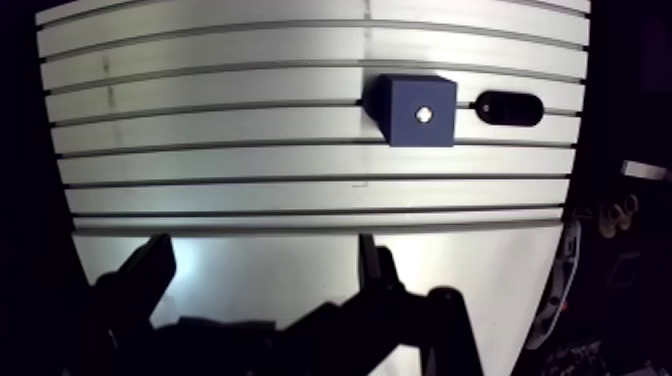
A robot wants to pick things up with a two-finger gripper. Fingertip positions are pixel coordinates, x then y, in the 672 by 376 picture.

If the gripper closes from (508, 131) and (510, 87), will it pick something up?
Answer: Yes

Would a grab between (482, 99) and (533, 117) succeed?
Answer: No

